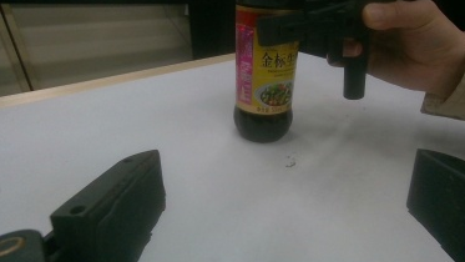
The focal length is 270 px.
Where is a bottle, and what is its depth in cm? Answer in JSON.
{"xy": [266, 64], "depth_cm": 24.8}
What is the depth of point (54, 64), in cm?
124.6
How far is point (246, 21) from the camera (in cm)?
23.5
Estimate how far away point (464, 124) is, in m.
0.382
